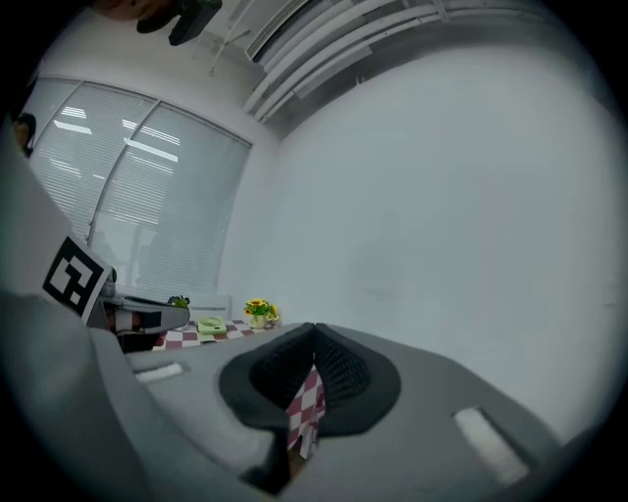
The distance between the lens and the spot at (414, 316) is forty-one centimetres.
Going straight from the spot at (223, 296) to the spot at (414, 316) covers one hundred twenty-eight centimetres.
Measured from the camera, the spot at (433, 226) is forty-two centimetres away.
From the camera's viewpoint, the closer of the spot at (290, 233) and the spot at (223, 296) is the spot at (290, 233).
